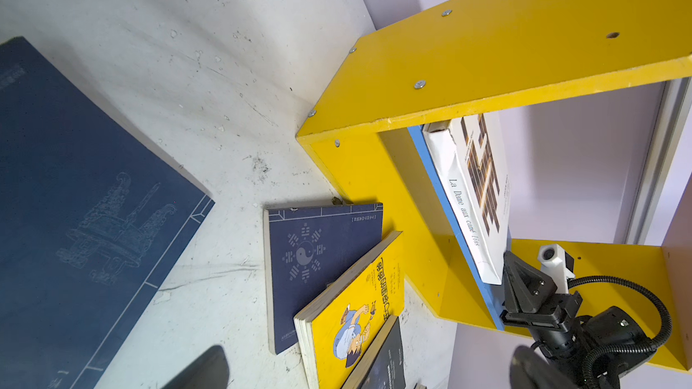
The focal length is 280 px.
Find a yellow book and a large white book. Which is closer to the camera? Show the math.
Yellow book: at (342, 319), depth: about 32.4 cm
Large white book: at (464, 140), depth: about 25.8 cm
Comparison: 25.8 < 32.4
Closer: large white book
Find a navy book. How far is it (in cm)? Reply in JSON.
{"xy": [91, 215], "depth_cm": 16.3}
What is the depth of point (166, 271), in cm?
20.0
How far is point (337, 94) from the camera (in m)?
0.324
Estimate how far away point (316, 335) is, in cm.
28.5
